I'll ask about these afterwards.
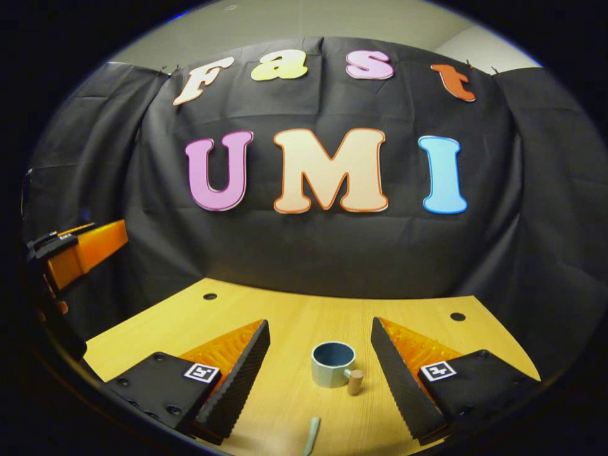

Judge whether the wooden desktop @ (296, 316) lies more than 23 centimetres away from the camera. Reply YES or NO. YES
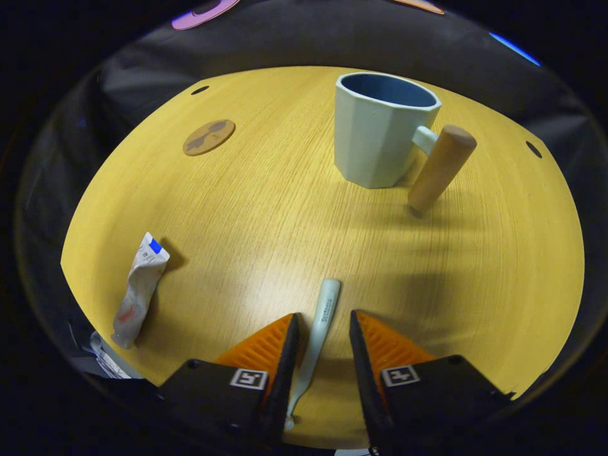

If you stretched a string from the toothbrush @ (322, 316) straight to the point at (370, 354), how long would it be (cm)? 5.7 centimetres
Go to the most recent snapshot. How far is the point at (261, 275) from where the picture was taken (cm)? 16.3 centimetres
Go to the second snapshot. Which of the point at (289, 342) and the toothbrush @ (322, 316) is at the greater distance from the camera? the toothbrush @ (322, 316)
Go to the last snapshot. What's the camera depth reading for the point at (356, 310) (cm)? 13.8 centimetres
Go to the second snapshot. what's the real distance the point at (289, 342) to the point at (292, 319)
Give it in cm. 3.0 centimetres
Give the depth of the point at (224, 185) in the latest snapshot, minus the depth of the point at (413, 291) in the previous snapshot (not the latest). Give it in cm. -40.3 centimetres
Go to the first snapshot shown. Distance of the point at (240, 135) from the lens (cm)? 60.6 centimetres
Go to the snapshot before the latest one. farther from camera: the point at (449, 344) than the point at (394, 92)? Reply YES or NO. NO
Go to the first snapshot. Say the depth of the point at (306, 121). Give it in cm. 59.7 centimetres
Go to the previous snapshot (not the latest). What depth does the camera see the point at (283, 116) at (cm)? 59.7 centimetres
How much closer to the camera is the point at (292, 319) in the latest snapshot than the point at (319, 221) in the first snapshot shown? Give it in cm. 52.1 centimetres
